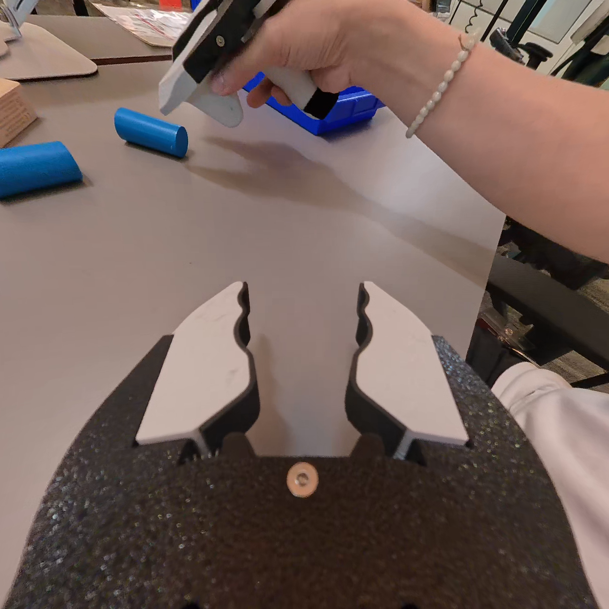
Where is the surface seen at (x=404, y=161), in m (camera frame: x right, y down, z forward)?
(0.163, -0.232, 0.415)

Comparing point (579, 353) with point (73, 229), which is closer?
point (73, 229)

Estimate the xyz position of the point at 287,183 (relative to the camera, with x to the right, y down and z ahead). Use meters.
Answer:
(-0.020, -0.145, 0.305)

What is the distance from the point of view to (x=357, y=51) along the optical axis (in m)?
0.205

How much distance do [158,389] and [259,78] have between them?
0.481 m

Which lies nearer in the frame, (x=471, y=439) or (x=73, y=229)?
(x=471, y=439)

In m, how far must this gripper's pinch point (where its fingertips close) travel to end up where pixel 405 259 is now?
0.176

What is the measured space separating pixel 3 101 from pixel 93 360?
265mm

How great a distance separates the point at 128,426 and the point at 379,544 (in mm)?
59

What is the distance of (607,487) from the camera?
153 mm

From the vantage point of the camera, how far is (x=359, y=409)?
7.2 centimetres

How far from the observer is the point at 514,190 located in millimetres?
229

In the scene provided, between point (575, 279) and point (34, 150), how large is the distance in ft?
4.173

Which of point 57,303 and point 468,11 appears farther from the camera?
point 468,11

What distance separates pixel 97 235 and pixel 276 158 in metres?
0.225

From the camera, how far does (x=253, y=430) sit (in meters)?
0.154

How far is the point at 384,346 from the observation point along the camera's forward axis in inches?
3.36

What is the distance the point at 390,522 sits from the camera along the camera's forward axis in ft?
0.143

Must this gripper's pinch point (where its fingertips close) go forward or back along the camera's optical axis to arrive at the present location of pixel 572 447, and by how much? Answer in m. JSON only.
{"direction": "forward", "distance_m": 0.037}

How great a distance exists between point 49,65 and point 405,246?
0.488 meters

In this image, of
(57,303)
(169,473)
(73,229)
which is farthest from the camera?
(73,229)

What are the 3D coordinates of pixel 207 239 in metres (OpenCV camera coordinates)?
(-0.087, -0.058, 0.227)

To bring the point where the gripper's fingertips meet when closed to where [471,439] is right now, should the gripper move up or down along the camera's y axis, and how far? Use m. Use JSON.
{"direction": "down", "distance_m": 0.042}

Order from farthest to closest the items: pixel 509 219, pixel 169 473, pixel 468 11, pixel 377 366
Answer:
pixel 468 11, pixel 509 219, pixel 377 366, pixel 169 473

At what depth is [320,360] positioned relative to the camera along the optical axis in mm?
188

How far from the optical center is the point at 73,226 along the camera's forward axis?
0.202 meters

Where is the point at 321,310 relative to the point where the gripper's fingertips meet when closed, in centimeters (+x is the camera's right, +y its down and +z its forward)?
(1.5, 1.6, 7.1)
